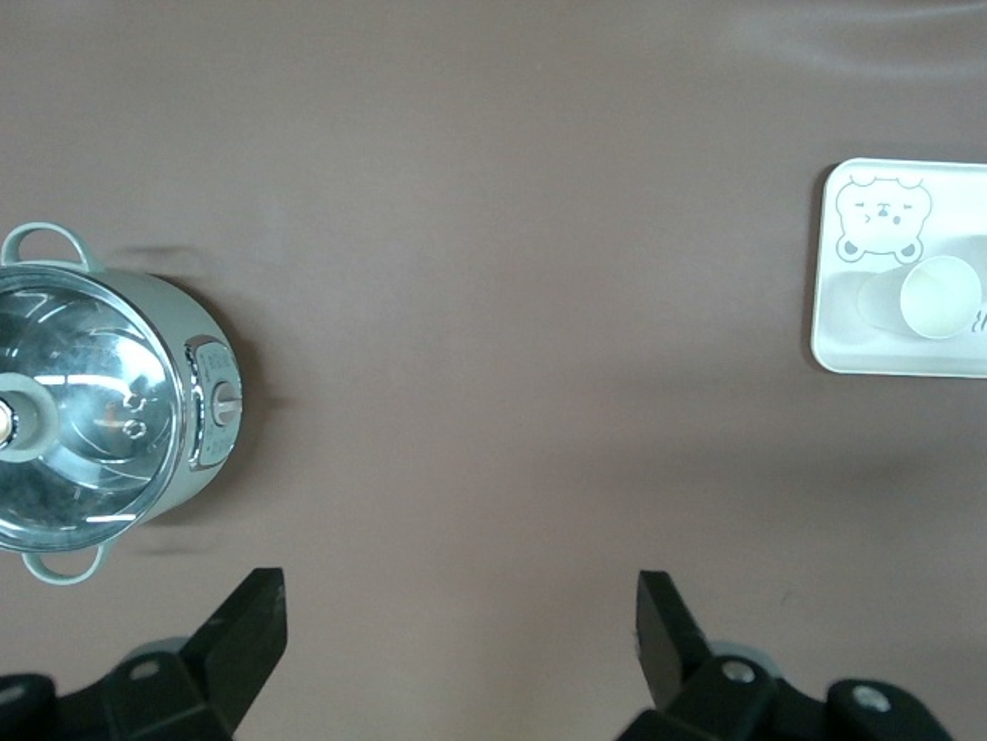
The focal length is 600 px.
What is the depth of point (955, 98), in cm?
61.9
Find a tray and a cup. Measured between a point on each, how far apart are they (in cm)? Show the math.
Tray: at (896, 215), depth ≈ 62.5 cm
Cup: at (927, 300), depth ≈ 54.8 cm
Gap in the image plane ≈ 10.2 cm
Depth gap = 62.5 - 54.8 = 7.7 cm
Distance = sqrt(gap in the image plane^2 + depth gap^2) = sqrt(10.2^2 + 7.7^2) = 12.8 cm
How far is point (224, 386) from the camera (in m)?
0.547
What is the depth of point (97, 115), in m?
0.599
